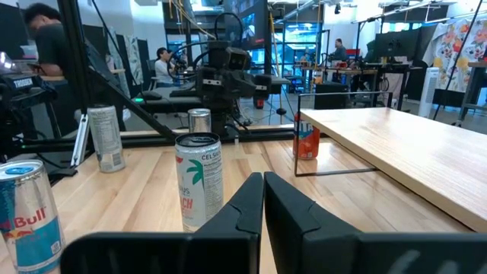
The TCP, moving up or down in the tool frame to center on the blue Red Bull can at column 31, row 229, needs to go 0.140 meters down.
In the photo, the silver can at column 198, row 145 is found to the left of the gripper.
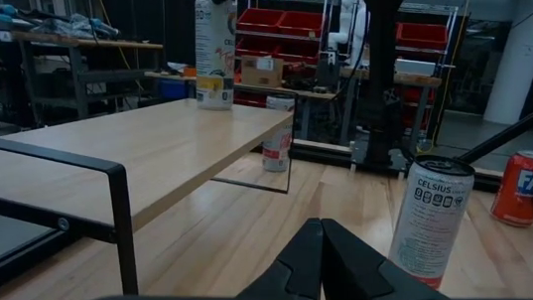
The TCP, moving up or down in the tool frame to center on the white can at column 215, row 16, needs to go 0.116 meters up.
In the photo, the white can at column 215, row 16 is found to the left of the gripper.
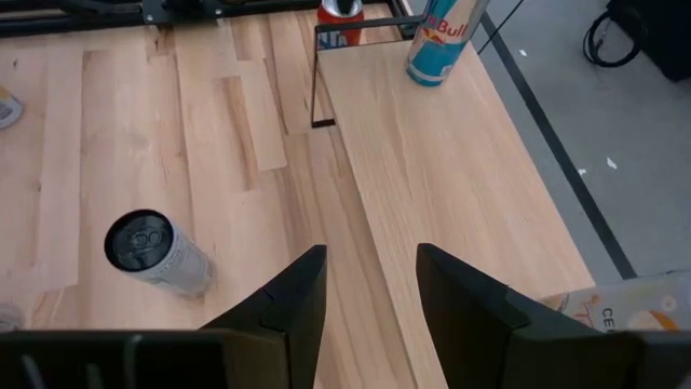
In the photo, the can at column 152, row 253 is found to the left of the gripper.
